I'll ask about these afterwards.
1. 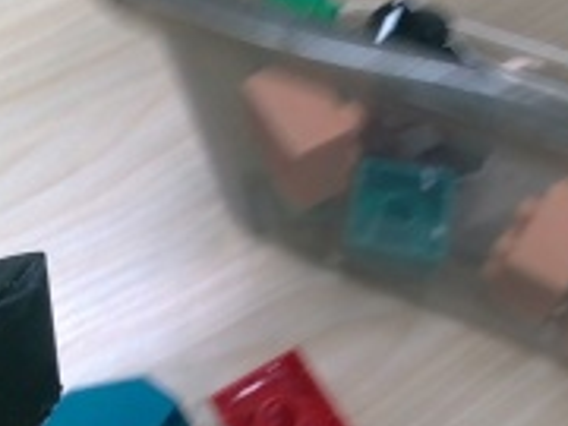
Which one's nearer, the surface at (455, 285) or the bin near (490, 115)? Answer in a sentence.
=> In this photo, of the surface at (455, 285) and the bin near (490, 115), the one closer to the camera is the bin near (490, 115).
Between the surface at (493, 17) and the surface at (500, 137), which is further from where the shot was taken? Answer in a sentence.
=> Of the surface at (500, 137) and the surface at (493, 17), the one sitting further away is the surface at (493, 17).
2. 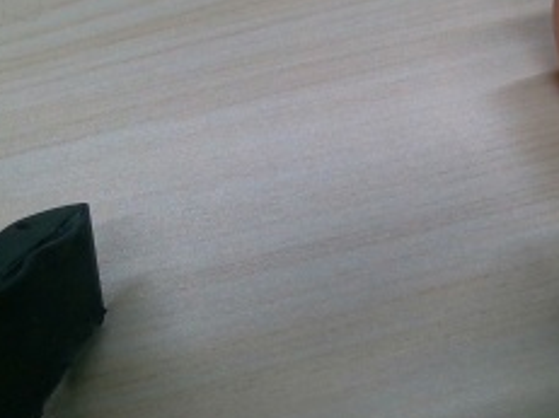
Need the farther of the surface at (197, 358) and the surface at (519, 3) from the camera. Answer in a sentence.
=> Comparing the surface at (197, 358) with the surface at (519, 3), the object at greater depth is the surface at (519, 3).
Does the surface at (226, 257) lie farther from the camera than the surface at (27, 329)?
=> yes
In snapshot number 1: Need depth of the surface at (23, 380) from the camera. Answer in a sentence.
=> Measured from the camera, the surface at (23, 380) is 3.3 inches away.
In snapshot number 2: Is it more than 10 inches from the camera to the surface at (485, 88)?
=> no
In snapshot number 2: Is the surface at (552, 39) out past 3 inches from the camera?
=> yes
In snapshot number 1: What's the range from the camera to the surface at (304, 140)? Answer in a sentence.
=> The camera sees the surface at (304, 140) at a depth of 7.5 inches.
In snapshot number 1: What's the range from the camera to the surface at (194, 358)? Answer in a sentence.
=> The surface at (194, 358) appears at a camera distance of 9.2 inches.
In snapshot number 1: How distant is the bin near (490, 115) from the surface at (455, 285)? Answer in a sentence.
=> A string stretched from the surface at (455, 285) to the bin near (490, 115) would measure 4.6 inches.
